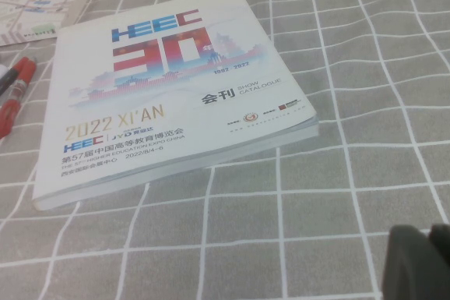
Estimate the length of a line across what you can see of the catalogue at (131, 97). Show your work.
Physical size ≈ 20.2 cm
Edge pixels: (44, 122), (280, 57)
Apparent size = √((280 - 44)² + (122 - 57)²) = 245 px
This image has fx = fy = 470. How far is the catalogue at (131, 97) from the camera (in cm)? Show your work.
Depth = focal length · physical size / apparent size = 470 · 20.2 / 245 = 38.8 cm
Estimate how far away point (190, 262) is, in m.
0.273
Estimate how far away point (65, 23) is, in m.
0.533
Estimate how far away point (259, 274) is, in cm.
25.8
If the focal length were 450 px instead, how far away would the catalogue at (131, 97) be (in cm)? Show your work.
Depth = focal length · physical size / apparent size = 450 · 20.2 / 245 = 37.1 cm
